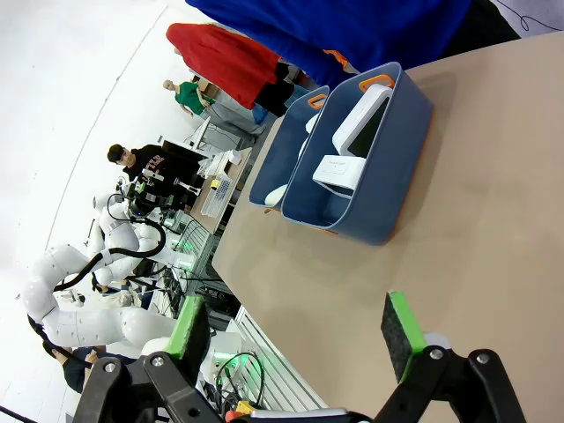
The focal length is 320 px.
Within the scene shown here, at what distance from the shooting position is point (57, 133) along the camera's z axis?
123.39 inches

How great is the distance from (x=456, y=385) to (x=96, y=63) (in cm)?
456.2

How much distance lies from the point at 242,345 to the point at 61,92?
12.928 feet

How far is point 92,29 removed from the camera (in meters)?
3.284

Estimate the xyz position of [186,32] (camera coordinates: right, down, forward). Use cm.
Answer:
(-73.7, -153.9, 223.4)

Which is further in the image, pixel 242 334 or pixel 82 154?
pixel 82 154

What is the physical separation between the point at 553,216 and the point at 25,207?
4.181m

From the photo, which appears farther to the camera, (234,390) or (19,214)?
(19,214)

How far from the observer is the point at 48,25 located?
2947 millimetres

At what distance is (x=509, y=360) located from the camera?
23.7 cm

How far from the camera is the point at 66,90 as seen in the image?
124.77 inches

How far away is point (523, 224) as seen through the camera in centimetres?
27.1

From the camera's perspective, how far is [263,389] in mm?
763

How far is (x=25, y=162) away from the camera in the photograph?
2.930 metres

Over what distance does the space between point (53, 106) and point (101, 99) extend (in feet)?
2.127

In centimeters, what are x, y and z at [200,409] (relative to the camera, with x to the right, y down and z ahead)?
(-2.2, 5.3, 7.9)
